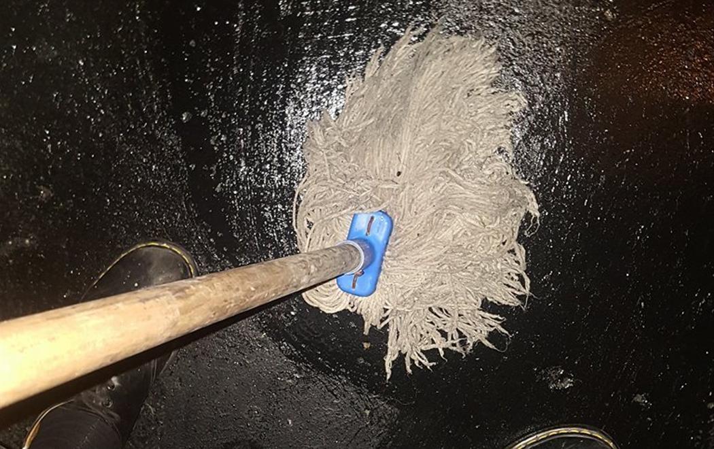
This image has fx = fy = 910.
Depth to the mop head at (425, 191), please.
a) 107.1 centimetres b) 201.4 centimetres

a)

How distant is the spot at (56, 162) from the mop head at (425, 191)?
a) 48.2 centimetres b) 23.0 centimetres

a)

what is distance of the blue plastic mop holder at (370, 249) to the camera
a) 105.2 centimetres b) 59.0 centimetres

a)

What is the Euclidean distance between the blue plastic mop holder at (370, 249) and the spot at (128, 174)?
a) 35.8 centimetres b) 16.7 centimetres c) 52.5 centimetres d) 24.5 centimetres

a)

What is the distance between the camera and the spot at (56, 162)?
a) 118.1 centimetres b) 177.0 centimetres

a)

